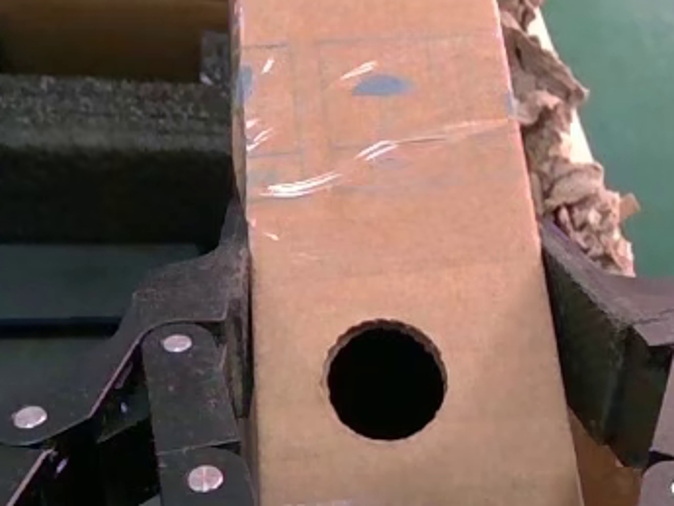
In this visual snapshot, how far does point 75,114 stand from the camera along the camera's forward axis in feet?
1.26

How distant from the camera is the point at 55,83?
1.282 ft

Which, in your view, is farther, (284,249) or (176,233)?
(176,233)

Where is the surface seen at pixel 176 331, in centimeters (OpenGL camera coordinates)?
(-2.2, -1.1, -11.6)

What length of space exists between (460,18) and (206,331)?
8.0 centimetres

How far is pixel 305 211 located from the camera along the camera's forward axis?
14.2cm

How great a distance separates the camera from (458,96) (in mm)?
152

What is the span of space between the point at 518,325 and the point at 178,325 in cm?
5.5

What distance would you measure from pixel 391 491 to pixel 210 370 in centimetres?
3.7

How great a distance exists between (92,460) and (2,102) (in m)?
0.31

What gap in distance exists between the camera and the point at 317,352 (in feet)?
0.44

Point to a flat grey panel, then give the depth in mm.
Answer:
[8,313], 415 mm

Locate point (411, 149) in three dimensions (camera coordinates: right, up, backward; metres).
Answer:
(0.013, 0.018, -0.148)

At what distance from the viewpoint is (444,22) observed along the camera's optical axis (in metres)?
0.16

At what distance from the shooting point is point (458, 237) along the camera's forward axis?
0.14 m

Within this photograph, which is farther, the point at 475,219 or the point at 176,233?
the point at 176,233

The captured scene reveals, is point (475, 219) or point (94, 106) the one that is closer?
point (475, 219)

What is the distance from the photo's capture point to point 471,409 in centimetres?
13.2
